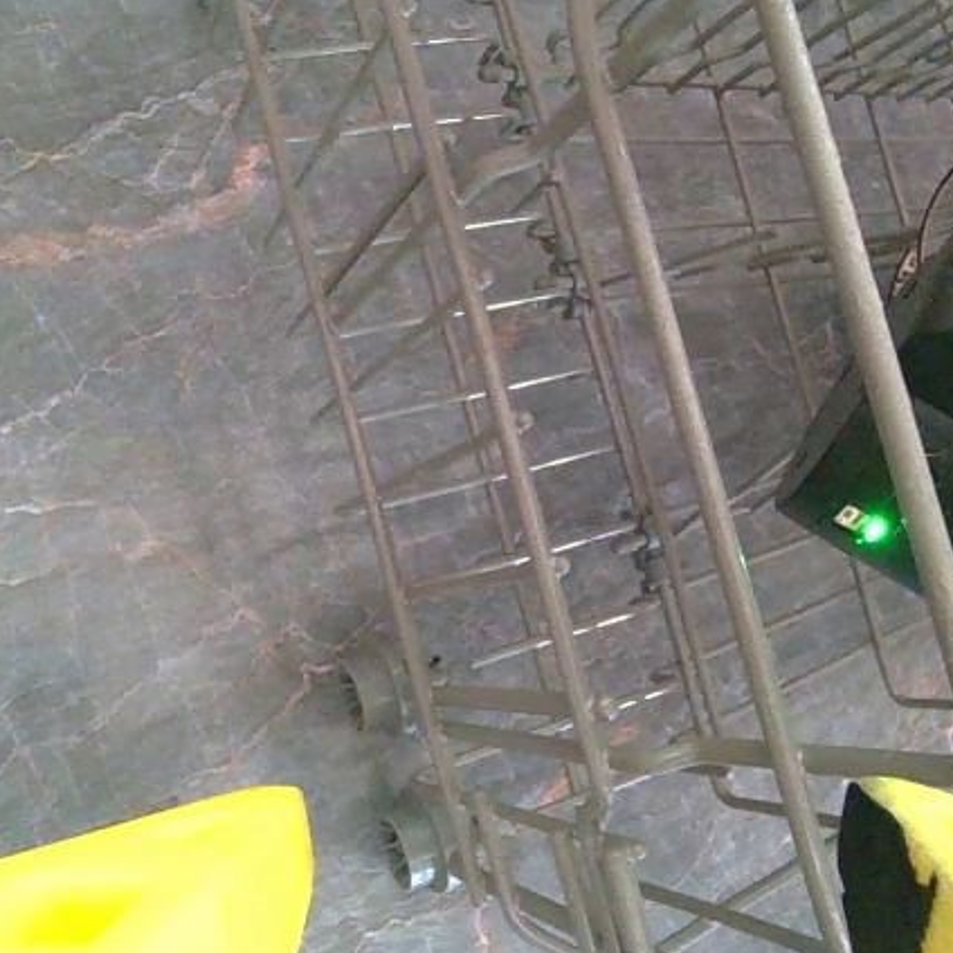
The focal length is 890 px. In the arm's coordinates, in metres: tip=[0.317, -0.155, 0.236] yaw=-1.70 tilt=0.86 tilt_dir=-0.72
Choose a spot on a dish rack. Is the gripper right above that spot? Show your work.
Dish rack: pixel (585, 484)
Where the gripper would land: (195, 749)
Gap right in the image ≈ 0.145 m
Gap up in the image ≈ 0.104 m
Image right, in the arm's axes = (cos(yaw), sin(yaw)) = (cos(-1.70), sin(-1.70)) = (-0.129, -0.992)
Image up, in the arm's axes = (-sin(yaw), cos(yaw)) = (0.992, -0.129)
Move = gap right · image right + gap up · image up = 0.145 · (-0.129, -0.992) + 0.104 · (0.992, -0.129) = (0.084, -0.157) m
Goal = tip + move = (0.317, -0.155) + (0.084, -0.157) = (0.401, -0.312) m
Distance to move = √(0.084² + (-0.157)²) = 0.178 m
Lined up (within 0.02 m)? 0.178 ≥ 0.02, so no
